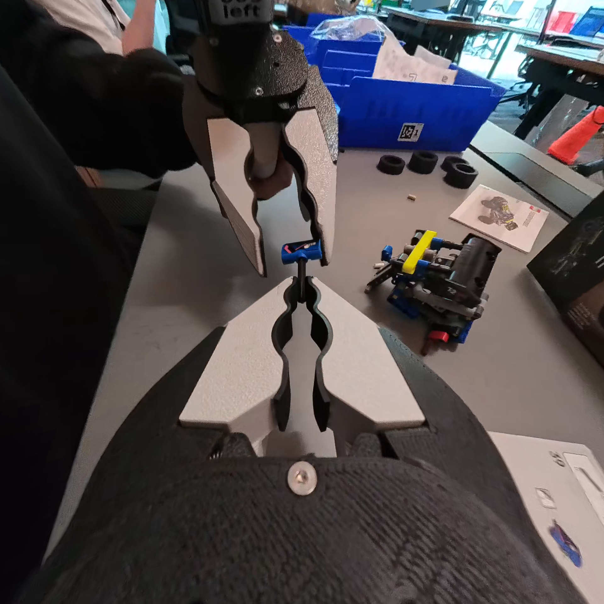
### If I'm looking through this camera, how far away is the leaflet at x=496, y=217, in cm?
about 36.5 cm

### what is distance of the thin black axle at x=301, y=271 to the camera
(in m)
about 0.144 m

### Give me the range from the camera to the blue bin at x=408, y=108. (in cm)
about 43.8 cm

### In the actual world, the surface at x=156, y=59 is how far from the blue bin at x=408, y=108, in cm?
about 39.6 cm

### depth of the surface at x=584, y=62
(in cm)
about 126.1 cm

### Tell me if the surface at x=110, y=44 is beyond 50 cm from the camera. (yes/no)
yes

